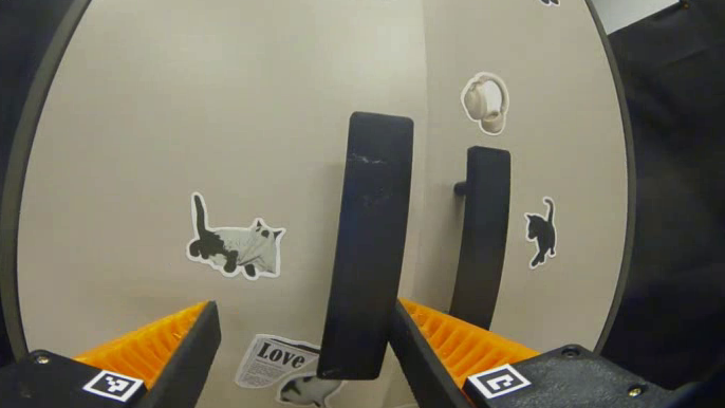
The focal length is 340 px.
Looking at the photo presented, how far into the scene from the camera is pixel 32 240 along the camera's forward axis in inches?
5.26

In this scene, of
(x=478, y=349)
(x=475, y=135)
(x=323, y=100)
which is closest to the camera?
(x=478, y=349)

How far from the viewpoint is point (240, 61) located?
17.6cm

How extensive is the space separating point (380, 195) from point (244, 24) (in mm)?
150

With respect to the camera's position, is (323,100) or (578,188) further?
(578,188)

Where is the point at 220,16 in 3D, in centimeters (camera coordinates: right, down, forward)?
(-9.0, -13.7, 17.3)

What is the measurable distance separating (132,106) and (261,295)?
14.6 cm

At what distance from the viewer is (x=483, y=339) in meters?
0.118

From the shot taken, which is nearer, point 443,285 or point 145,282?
point 145,282

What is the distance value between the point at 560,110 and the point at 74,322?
403 millimetres

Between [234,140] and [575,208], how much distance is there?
0.268 metres

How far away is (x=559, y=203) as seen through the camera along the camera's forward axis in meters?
0.242

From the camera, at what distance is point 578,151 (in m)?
0.252

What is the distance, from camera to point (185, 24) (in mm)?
166

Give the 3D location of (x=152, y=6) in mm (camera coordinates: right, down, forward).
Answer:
(-140, -148, 159)

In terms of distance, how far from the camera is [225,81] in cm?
17.3

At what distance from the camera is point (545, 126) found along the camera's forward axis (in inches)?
9.54

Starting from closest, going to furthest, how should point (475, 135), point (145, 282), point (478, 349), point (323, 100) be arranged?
point (478, 349), point (145, 282), point (323, 100), point (475, 135)

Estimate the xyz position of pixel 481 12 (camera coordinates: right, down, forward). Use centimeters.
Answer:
(11.2, -17.7, 23.4)

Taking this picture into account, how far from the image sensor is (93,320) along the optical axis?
0.475ft

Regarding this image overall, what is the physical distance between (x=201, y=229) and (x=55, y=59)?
0.174m

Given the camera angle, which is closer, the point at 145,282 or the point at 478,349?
the point at 478,349

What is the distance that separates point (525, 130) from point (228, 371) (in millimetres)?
273
